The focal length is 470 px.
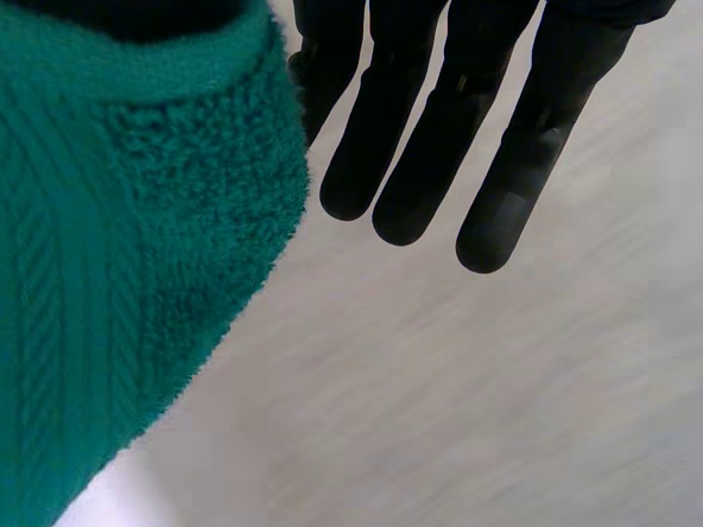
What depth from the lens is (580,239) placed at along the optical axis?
0.550 metres

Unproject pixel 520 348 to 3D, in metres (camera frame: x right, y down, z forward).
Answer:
(0.191, 0.096, 0.534)

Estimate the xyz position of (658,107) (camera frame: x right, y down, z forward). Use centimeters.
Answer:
(37.4, -19.1, 57.2)

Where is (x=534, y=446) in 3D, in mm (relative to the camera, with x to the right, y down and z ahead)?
(202, 202, 520)

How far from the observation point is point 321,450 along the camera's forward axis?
51.6 cm

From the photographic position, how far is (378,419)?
52.1 centimetres

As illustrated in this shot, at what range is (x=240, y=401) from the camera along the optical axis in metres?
0.521

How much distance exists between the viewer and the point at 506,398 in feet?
1.727

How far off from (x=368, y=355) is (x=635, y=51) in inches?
19.61

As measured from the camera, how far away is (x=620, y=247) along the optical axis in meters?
0.550

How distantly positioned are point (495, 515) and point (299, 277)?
338mm

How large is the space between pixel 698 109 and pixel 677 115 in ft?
0.091

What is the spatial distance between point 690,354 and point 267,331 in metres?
0.481

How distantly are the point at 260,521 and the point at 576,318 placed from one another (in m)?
0.418

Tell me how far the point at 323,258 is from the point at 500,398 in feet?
0.831

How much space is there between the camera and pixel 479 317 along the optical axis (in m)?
0.537

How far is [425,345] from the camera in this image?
1.745 feet

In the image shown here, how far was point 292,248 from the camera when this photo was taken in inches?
21.38
